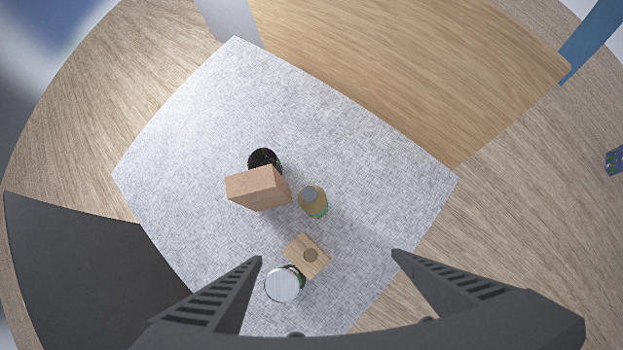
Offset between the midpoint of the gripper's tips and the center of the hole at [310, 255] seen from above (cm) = 5
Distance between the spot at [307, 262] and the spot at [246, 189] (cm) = 20
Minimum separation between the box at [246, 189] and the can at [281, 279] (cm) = 15
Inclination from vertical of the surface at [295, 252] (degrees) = 90
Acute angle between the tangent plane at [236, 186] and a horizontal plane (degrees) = 0
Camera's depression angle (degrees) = 73
